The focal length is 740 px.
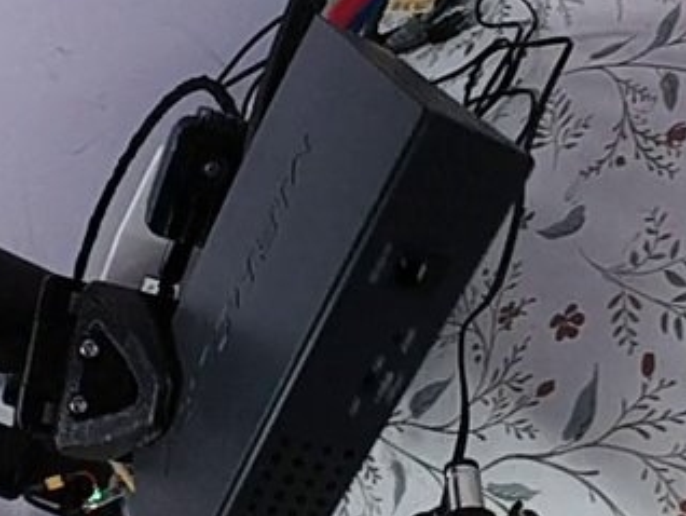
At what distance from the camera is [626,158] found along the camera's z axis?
0.31 meters

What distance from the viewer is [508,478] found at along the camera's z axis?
0.29m

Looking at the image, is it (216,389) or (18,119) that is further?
(18,119)

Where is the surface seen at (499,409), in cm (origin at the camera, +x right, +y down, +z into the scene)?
(6.6, 6.6, 30.9)

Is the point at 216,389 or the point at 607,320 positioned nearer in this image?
the point at 216,389

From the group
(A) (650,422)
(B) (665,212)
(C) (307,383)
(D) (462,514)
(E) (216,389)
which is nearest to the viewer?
(D) (462,514)

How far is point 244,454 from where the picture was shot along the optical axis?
0.504 ft

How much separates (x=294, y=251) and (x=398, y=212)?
37 millimetres

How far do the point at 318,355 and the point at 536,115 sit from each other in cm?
26.8

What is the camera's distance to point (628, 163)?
30.4cm

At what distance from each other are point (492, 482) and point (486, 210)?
7.54 inches

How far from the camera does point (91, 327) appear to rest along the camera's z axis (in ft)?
0.85

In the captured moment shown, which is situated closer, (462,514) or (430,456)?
(462,514)

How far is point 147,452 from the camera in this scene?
22.8 centimetres

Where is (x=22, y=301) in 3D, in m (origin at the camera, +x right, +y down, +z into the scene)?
(-0.155, 0.024, 0.335)

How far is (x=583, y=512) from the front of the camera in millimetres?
251

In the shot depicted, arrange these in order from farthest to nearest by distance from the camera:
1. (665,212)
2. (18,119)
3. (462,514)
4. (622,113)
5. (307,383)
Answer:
(18,119) → (622,113) → (665,212) → (307,383) → (462,514)

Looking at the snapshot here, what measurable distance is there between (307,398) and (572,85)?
0.27 metres

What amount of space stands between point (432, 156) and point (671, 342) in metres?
0.17

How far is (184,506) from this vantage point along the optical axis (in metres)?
0.18

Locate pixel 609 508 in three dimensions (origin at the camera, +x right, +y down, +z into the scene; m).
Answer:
(0.092, 0.092, 0.243)

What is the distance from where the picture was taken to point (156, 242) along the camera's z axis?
29.3cm

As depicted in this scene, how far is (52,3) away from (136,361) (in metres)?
0.63
